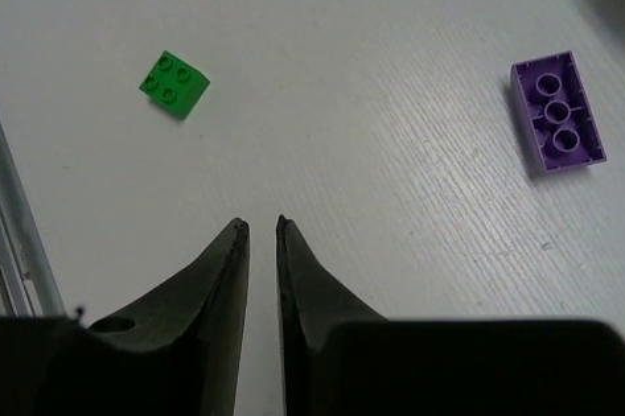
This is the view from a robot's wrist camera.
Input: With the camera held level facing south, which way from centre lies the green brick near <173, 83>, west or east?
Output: East.
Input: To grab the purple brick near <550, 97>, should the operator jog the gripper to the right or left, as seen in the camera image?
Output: Right.
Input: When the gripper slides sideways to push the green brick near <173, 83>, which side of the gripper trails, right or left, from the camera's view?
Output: Right.
